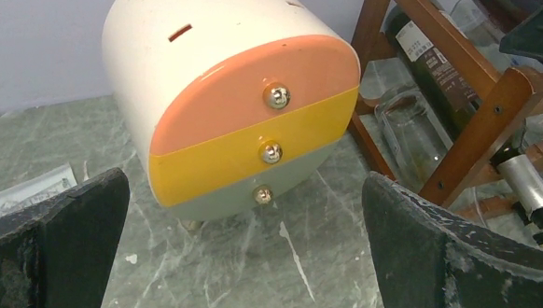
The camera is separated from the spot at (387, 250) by 121 mm.
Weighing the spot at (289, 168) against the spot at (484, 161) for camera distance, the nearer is the spot at (484, 161).
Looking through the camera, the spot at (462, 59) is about 347 mm away.
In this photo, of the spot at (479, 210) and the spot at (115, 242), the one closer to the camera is the spot at (115, 242).
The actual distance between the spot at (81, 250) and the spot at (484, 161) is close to 352 mm.
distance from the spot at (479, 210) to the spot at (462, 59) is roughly 235 mm
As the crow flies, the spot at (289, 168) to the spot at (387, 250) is 333 mm.
